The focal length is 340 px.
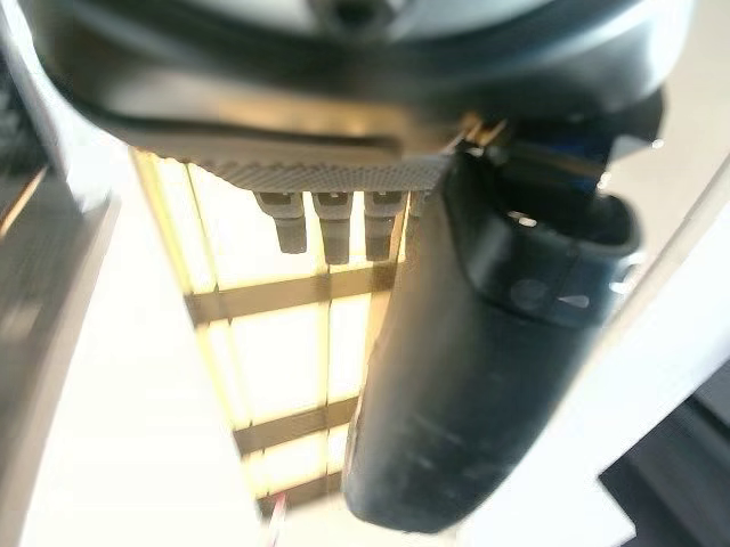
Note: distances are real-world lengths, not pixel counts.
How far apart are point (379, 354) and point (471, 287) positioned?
0.028 m

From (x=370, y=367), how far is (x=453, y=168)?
4.5cm

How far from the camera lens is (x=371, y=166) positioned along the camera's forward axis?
70 mm

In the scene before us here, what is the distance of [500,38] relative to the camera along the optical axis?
41 millimetres

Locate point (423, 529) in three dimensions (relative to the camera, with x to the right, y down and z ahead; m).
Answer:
(0.010, 0.056, 0.081)

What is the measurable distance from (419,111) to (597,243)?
0.101ft

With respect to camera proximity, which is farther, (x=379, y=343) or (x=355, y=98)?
(x=379, y=343)

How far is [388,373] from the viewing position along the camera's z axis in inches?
2.65

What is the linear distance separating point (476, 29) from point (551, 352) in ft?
0.145

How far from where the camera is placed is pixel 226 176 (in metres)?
0.079

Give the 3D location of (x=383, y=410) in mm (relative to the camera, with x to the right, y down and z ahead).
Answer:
(1, 25, 70)

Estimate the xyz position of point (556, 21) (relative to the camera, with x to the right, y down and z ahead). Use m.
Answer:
(0.020, -0.030, 0.039)

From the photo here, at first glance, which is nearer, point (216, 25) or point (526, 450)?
point (216, 25)

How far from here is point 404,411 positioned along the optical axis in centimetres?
6.6

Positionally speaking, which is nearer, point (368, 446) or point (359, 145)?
point (359, 145)

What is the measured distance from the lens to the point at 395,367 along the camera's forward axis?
0.066 meters

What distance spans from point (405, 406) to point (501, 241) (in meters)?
0.036

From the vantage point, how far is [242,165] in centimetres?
7.1

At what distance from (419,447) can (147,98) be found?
0.240 feet

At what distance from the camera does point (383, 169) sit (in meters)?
0.073

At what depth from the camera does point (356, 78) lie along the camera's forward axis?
46 mm
